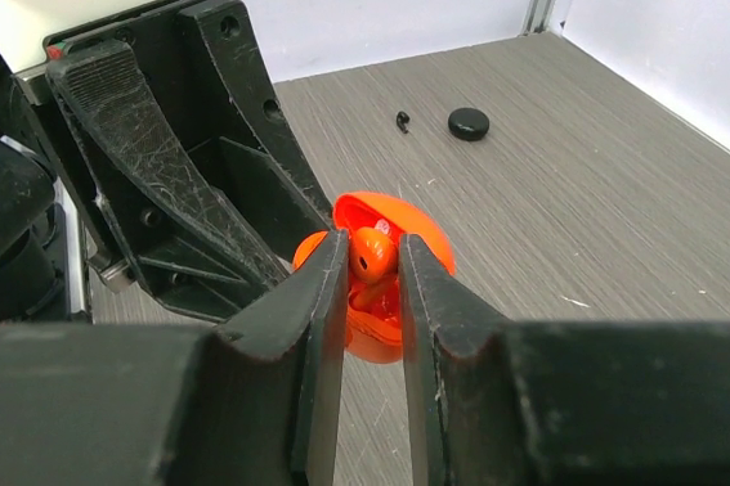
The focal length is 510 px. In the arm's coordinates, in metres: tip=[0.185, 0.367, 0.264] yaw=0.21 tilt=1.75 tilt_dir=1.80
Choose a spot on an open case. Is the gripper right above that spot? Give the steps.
Open case: at (377, 334)
Where the gripper would land: (373, 243)
Offset right in the picture ≈ 0.004 m
Offset up in the picture ≈ -0.014 m
Picture right, in the arm's axes = (cos(yaw), sin(yaw)) = (cos(0.21), sin(0.21)) = (0.978, 0.208)
Picture up, in the arm's axes = (-sin(yaw), cos(yaw)) = (-0.208, 0.978)
Move = offset right × picture right + offset up × picture up = 0.004 × (0.978, 0.208) + (-0.014) × (-0.208, 0.978) = (0.007, -0.013) m
Target = tip + move = (0.185, 0.367) + (0.007, -0.013) = (0.192, 0.354) m
Distance to move = √(0.007² + (-0.013)²) = 0.015 m
Lined up (within 0.02 m)? 0.015 < 0.02, so yes
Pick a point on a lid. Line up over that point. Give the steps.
Lid: at (420, 223)
Where the gripper would land: (373, 243)
Offset right in the picture ≈ 0.015 m
Offset up in the picture ≈ 0.011 m
Picture right, in the arm's axes = (cos(yaw), sin(yaw)) = (cos(0.21), sin(0.21)) = (0.978, 0.208)
Picture up, in the arm's axes = (-sin(yaw), cos(yaw)) = (-0.208, 0.978)
Move = offset right × picture right + offset up × picture up = 0.015 × (0.978, 0.208) + 0.011 × (-0.208, 0.978) = (0.012, 0.014) m
Target = tip + move = (0.185, 0.367) + (0.012, 0.014) = (0.197, 0.381) m
Distance to move = √(0.012² + 0.014²) = 0.018 m
Already lined up (within 0.02 m)? 0.018 < 0.02, so yes
